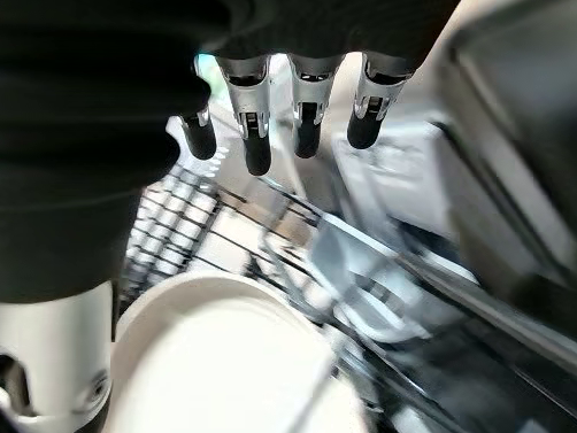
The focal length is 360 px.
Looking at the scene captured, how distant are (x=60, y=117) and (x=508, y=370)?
167mm

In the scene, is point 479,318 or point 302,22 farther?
point 479,318

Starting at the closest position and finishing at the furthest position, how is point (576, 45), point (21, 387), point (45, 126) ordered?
point (45, 126) < point (21, 387) < point (576, 45)

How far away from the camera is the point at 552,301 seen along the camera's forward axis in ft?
0.451

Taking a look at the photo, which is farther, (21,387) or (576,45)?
(576,45)

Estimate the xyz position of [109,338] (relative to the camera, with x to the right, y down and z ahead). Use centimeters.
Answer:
(-4.1, 2.8, 7.9)

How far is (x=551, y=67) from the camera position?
0.123m

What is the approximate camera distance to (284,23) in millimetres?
73

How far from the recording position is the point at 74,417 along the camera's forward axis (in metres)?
0.089

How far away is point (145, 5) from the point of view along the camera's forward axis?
0.049m

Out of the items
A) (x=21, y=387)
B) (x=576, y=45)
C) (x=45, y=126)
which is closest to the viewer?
(x=45, y=126)

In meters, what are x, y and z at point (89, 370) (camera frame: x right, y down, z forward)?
(-0.045, 0.034, 0.076)

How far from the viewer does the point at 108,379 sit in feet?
0.305

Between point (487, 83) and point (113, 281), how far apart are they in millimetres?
143

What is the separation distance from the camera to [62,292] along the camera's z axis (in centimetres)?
6.1

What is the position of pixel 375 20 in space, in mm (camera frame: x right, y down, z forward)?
(17, -38, 76)

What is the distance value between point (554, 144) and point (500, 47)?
37mm

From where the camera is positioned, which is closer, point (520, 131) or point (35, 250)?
point (35, 250)

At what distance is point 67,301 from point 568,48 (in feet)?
0.484

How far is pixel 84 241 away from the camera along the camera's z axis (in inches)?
2.29

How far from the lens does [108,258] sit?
0.065 m

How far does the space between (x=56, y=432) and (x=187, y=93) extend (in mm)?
94
